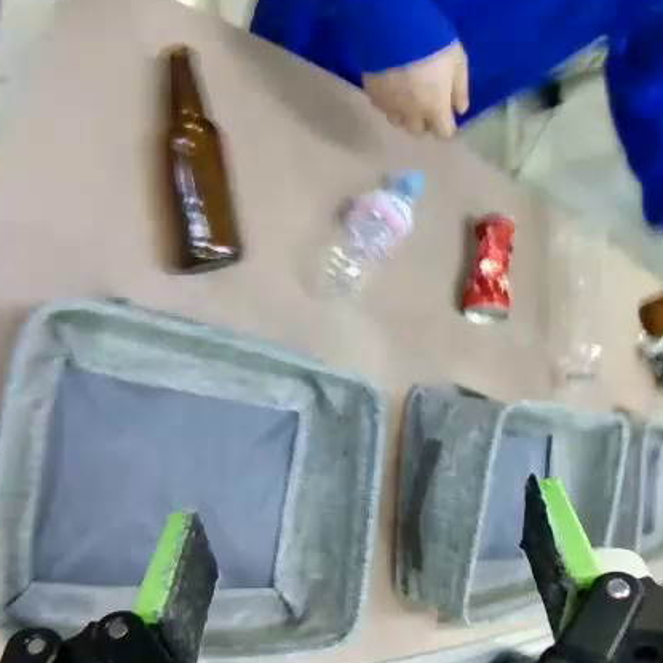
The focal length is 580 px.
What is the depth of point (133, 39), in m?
0.437
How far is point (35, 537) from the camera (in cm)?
36.3
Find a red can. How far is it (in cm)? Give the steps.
Location: (488, 264)
Edges: (485, 323), (491, 216)
Size in the image = √((491 - 485)² + (323 - 216)²) = 107 px
Actual size ≈ 12.4 cm
Depth = focal length · actual size / size in the image = 580 · 12.4 / 107 = 67.2 cm
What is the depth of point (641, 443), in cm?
73.0
